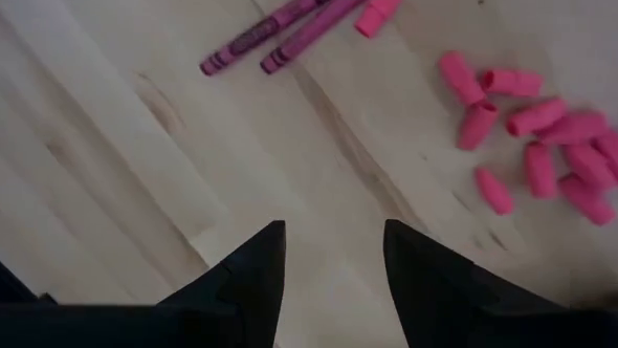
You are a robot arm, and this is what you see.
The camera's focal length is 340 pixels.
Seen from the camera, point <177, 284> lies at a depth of ten inches.
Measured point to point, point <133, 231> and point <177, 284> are two inches apart.
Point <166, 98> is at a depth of eight inches.
